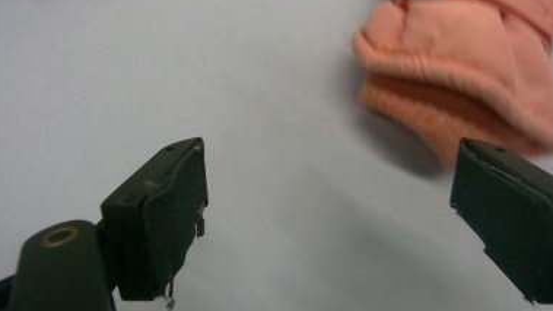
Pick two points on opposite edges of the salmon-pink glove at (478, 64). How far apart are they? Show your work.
Actual span ≈ 7.9 cm
Opposite edges: (364, 64), (552, 64)
Span in the image = 552 - 364 = 188 px
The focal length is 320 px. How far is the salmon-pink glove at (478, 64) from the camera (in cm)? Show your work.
Distance = focal length × actual span / span in the image = 320 × 7.9 / 188 = 13.4 cm
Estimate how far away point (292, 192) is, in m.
0.14
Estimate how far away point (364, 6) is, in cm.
20.6
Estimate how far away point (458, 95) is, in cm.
12.8
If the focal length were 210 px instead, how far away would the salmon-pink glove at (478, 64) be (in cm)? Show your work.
Distance = focal length × actual span / span in the image = 210 × 7.9 / 188 = 8.8 cm
